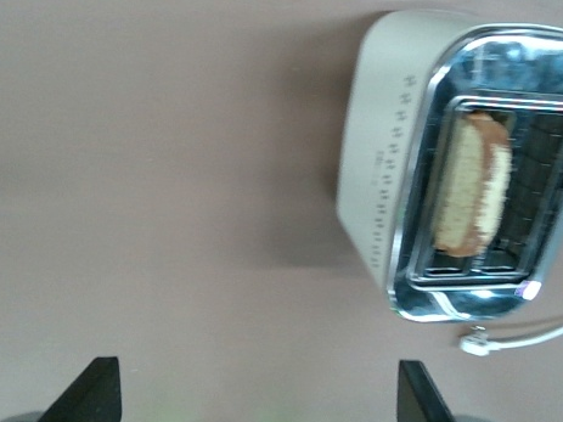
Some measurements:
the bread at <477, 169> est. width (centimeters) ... 4.7
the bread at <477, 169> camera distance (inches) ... 12.5
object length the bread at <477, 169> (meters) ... 0.104
